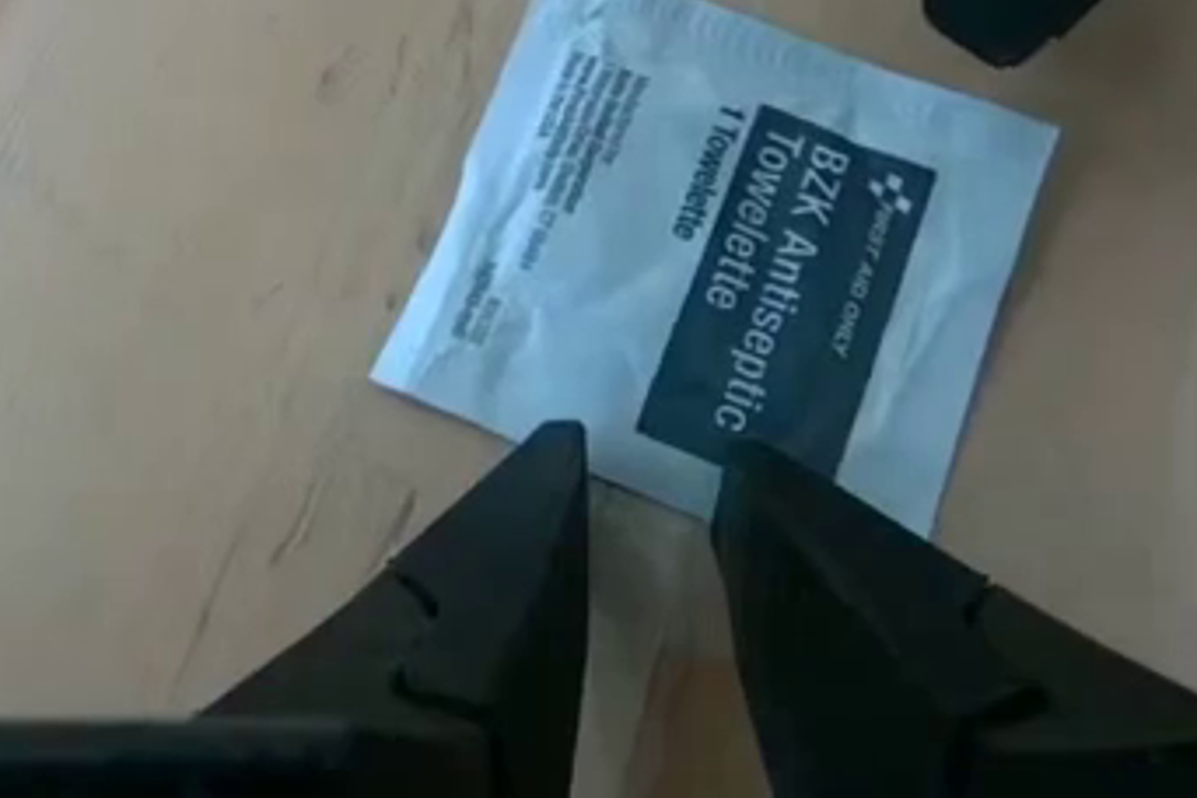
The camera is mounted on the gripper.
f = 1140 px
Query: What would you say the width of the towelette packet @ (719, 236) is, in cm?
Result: 5.2 centimetres
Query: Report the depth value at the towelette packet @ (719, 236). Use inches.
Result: 4.2 inches
